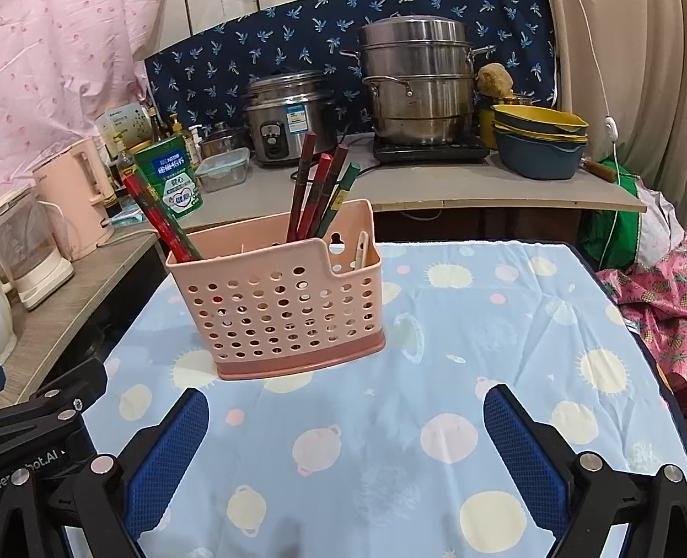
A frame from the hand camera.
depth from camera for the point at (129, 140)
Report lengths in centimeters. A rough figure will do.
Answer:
96 centimeters
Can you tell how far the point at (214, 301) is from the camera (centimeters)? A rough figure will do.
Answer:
29 centimeters
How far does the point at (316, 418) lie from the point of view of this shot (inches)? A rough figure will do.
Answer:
11 inches
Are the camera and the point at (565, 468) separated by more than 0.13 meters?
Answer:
no
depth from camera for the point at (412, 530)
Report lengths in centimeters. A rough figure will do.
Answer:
20 centimeters
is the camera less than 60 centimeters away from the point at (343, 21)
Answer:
no
